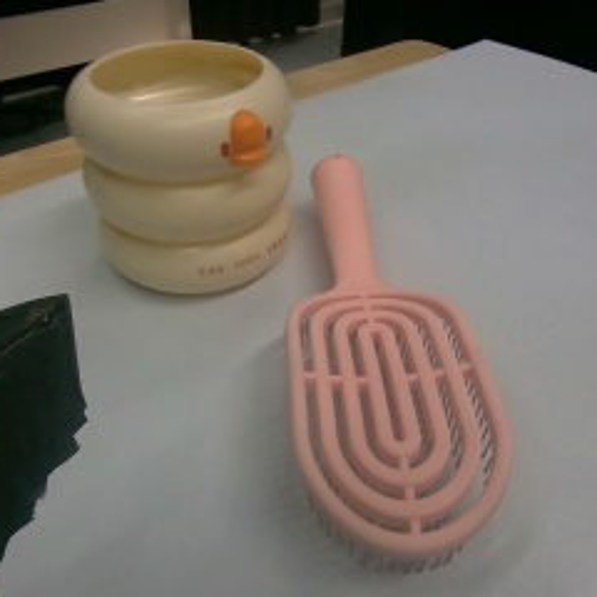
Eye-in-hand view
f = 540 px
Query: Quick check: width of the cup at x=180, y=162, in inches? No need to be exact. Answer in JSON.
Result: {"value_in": 4}
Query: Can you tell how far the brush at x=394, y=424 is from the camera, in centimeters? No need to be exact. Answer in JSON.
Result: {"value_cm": 19}
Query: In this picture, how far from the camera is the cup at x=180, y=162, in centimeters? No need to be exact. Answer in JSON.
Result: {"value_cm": 22}
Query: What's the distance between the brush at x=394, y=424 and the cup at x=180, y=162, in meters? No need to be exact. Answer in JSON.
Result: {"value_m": 0.13}
